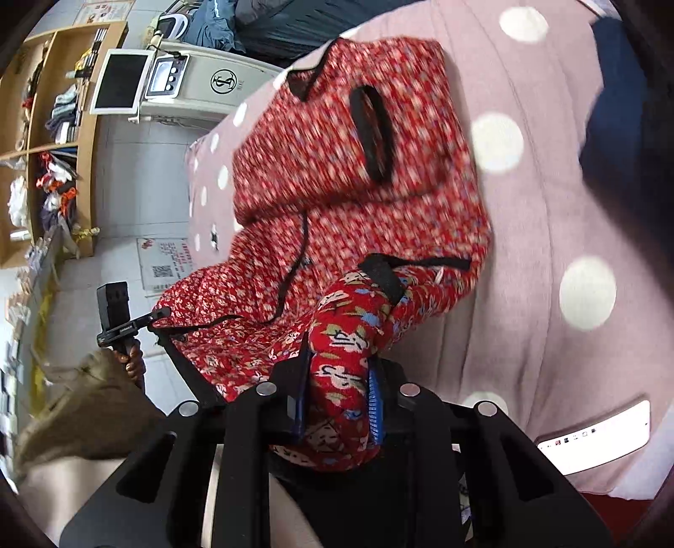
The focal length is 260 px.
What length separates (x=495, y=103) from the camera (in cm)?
17.7

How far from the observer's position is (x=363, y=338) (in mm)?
106

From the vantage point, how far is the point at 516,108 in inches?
6.38

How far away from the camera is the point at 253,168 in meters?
0.389

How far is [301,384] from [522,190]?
0.234 m

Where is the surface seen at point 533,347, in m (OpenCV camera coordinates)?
(0.185, 0.067, 0.183)

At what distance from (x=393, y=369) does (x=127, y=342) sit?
18.33 inches

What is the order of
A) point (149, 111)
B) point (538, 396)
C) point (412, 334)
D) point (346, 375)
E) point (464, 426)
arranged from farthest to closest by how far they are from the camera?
point (149, 111), point (412, 334), point (538, 396), point (346, 375), point (464, 426)

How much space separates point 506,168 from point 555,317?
14.2 centimetres

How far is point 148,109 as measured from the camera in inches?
29.40

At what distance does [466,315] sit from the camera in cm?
23.6

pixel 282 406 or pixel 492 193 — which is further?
pixel 492 193

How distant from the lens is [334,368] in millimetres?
94

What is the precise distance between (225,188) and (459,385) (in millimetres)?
665

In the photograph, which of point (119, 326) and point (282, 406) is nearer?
point (282, 406)

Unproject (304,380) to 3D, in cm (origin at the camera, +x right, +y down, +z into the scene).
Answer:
(-1.1, 3.7, 8.6)

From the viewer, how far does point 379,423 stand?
0.069 meters

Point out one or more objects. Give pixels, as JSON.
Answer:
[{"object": "white tablet", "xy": [597, 434]}, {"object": "jacket", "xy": [349, 177]}]
